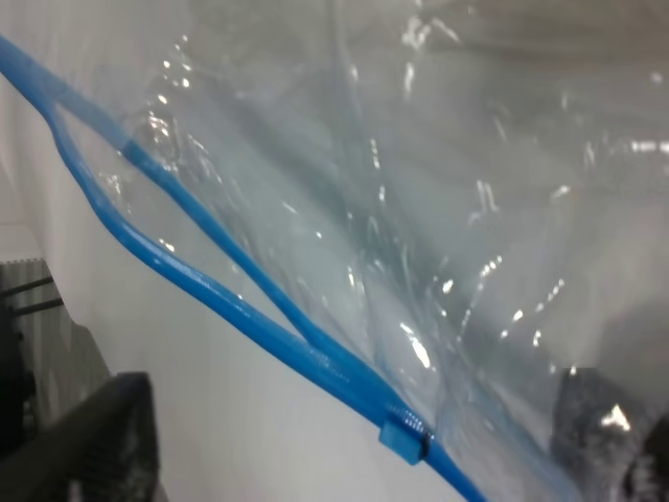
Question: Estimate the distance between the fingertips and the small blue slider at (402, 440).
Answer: 2.9 centimeters

